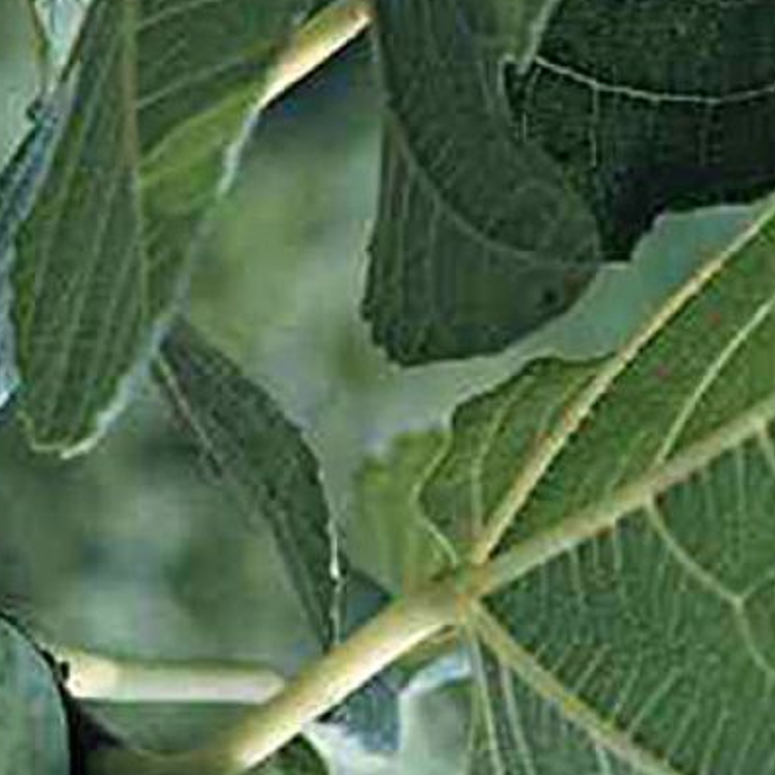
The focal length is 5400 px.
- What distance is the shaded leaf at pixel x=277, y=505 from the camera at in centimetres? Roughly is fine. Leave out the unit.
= 62
